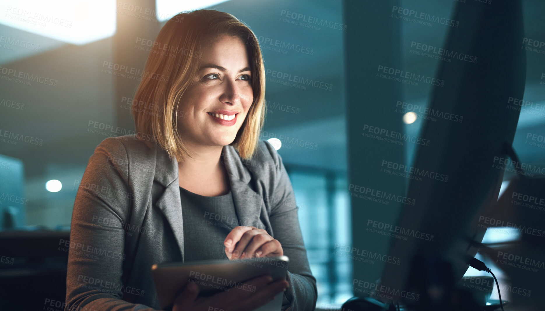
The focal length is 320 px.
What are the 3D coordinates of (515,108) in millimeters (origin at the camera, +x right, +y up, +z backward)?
(755, 148, -1001)

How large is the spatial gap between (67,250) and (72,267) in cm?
53

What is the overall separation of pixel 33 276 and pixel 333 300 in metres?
1.88

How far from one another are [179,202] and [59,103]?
2.39m

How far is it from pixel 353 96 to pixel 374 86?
154mm

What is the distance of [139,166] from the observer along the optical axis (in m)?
1.16

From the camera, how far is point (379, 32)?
7.21 feet

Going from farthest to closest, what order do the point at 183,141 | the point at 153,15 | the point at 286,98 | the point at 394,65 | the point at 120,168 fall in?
the point at 153,15 > the point at 286,98 > the point at 394,65 > the point at 183,141 > the point at 120,168

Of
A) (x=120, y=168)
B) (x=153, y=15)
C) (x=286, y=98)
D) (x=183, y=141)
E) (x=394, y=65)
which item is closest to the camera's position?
(x=120, y=168)

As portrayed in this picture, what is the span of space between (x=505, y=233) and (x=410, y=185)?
454mm

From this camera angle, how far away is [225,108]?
129cm

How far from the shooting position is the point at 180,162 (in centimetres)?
135

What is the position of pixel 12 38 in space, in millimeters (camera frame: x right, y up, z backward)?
(-2130, 964, -2645)

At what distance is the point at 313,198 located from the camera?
2.51 meters

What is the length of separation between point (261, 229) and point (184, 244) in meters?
0.30

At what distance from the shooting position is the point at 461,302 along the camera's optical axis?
1.00 m

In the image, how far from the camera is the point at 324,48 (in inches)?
94.3

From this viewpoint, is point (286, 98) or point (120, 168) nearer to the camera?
point (120, 168)

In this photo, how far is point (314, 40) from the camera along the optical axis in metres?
2.42

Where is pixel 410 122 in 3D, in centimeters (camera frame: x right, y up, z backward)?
(91, 22, -214)

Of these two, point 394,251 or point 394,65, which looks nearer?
point 394,251

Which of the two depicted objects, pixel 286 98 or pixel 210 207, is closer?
pixel 210 207

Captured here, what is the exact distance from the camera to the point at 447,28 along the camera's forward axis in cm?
203
